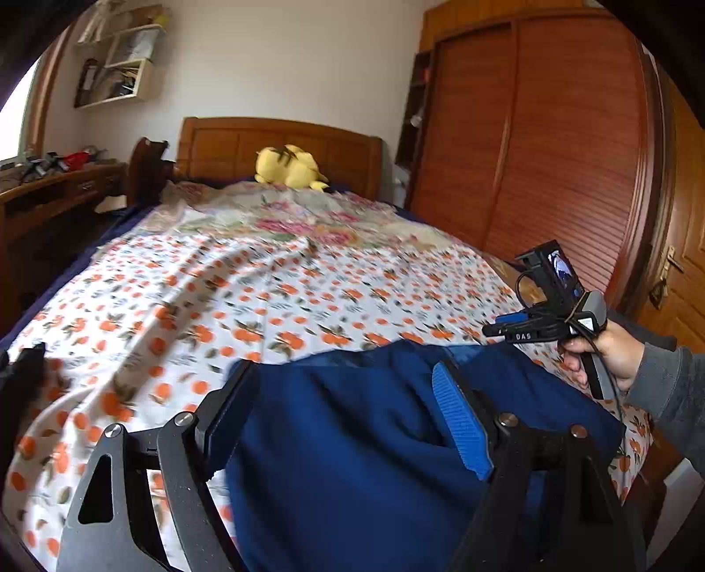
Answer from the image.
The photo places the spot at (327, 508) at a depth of 0.17 m.
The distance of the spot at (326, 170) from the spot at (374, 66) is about 1.00 m.
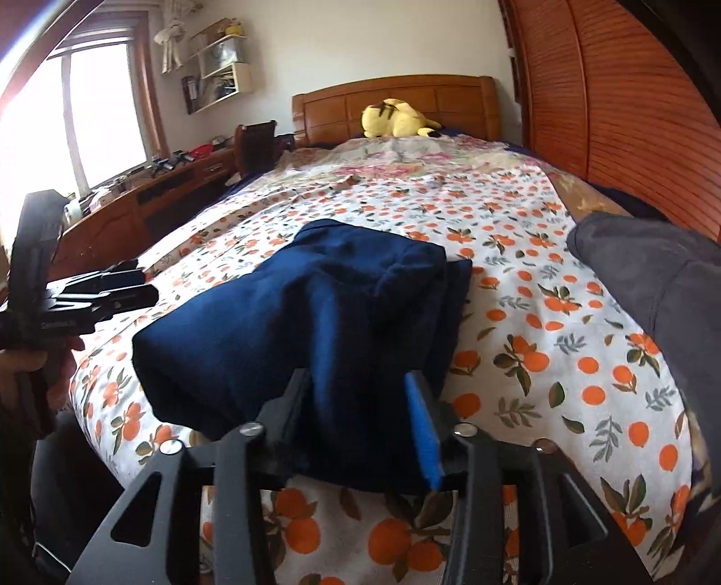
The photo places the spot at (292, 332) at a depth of 0.16 m.
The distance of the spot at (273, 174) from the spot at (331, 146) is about 0.57 m.
